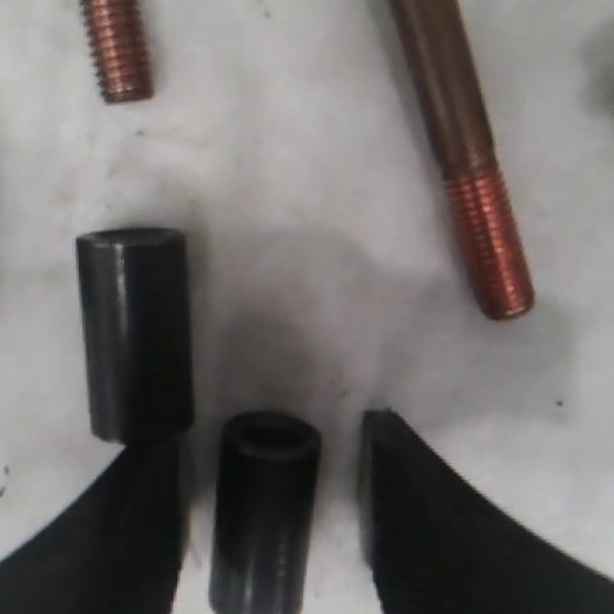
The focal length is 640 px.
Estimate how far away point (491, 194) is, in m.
0.110
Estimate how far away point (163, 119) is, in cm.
11.3
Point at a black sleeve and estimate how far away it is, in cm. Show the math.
Location: (263, 529)
Edges: (215, 512), (310, 521)
Span in the image = √((310 - 215)² + (521 - 512)²) = 95 px
True span ≈ 1.7 cm
Distance = focal length × true span / span in the image = 640 × 1.7 / 95 = 11.5 cm
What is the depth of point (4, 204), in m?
0.115
